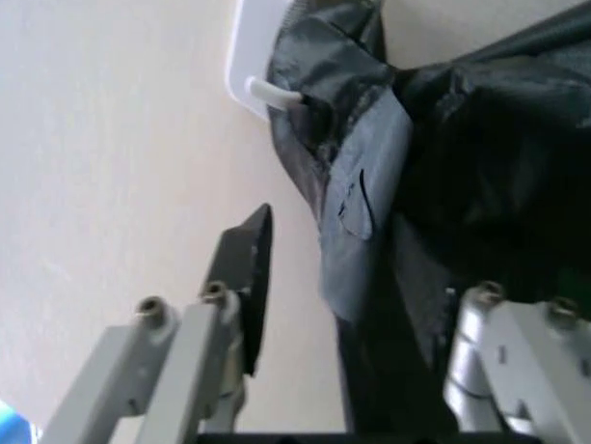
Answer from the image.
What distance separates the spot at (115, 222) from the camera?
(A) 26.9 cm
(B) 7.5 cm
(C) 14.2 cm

(A) 26.9 cm

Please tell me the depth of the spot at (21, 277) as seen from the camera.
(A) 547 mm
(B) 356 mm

(B) 356 mm

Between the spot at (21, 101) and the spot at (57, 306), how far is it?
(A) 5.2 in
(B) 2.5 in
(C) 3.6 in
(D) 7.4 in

(D) 7.4 in

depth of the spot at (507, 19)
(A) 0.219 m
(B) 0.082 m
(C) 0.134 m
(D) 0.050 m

(C) 0.134 m

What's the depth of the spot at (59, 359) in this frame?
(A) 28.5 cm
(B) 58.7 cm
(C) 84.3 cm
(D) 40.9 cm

(D) 40.9 cm

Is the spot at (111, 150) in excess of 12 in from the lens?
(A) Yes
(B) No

(B) No

